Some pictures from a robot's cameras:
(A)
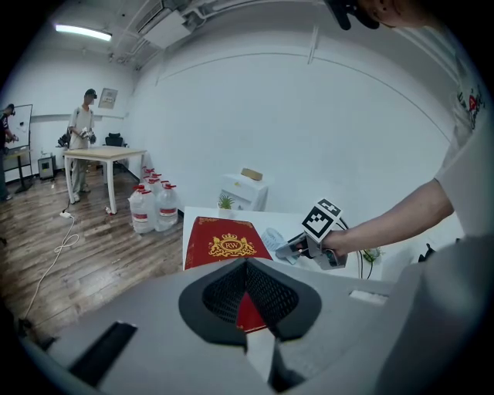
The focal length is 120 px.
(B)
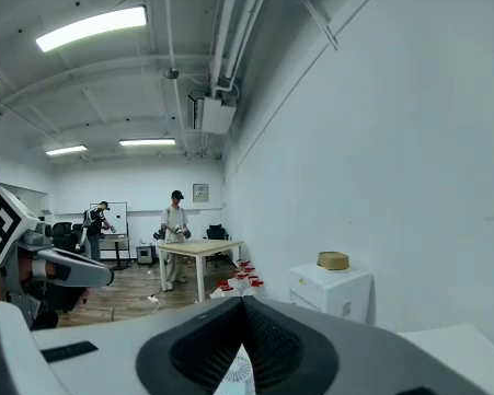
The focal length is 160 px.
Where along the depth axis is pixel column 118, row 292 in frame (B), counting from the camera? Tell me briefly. Approximately 199.8 cm.
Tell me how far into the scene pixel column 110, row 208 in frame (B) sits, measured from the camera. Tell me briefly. Maybe 383.3 cm.
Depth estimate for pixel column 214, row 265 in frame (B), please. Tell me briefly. It's about 378.8 cm away.
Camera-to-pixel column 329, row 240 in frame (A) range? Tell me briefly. Close to 20.6 cm.
